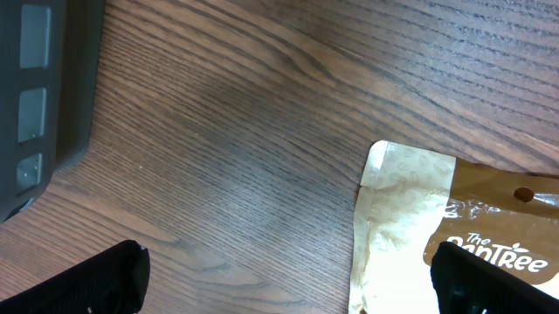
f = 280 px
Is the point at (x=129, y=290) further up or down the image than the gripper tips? down
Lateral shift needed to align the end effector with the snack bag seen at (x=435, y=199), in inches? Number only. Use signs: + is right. +3.4
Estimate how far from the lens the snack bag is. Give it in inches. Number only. 6.2
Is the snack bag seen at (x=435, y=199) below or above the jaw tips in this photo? above
